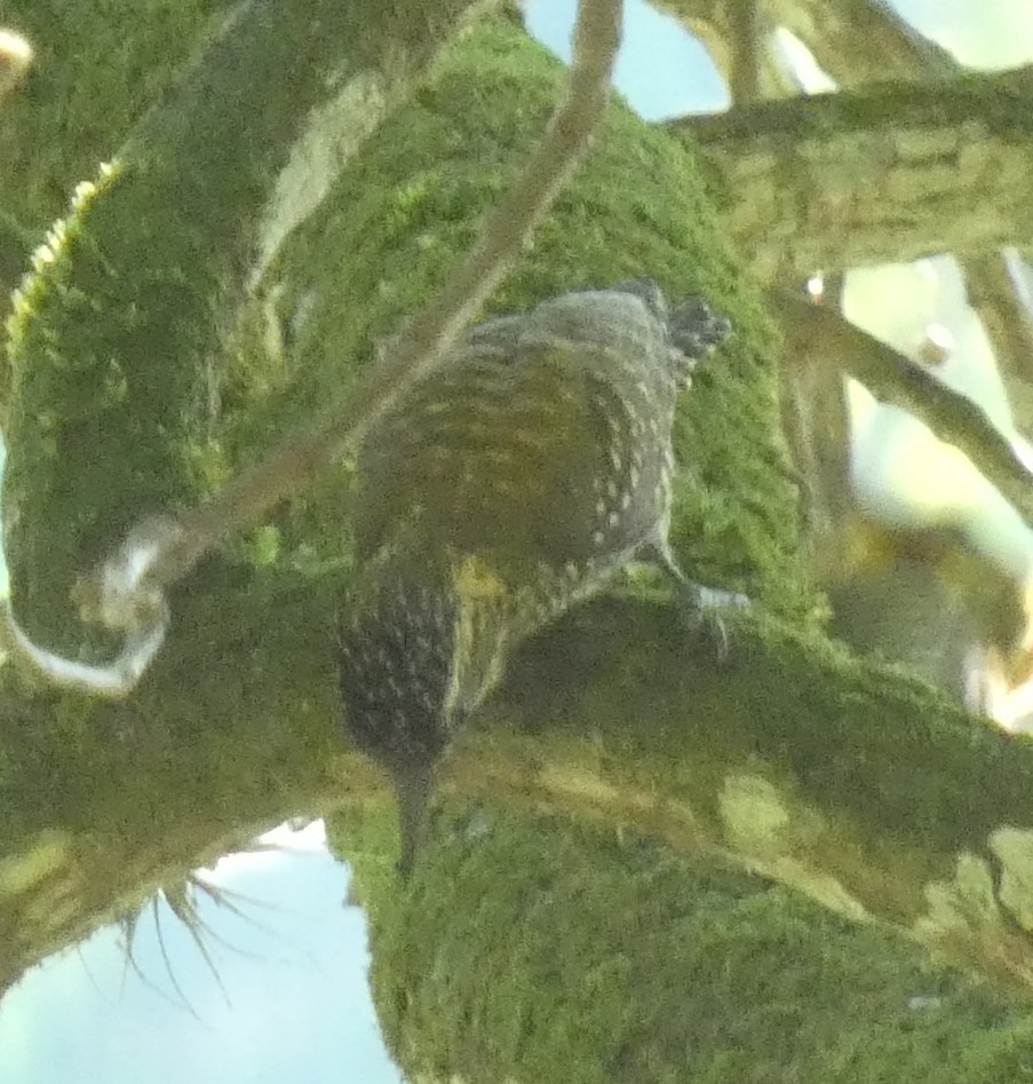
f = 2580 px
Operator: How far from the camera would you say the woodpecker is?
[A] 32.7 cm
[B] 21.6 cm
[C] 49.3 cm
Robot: C
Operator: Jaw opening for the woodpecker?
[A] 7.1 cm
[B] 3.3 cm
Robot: A
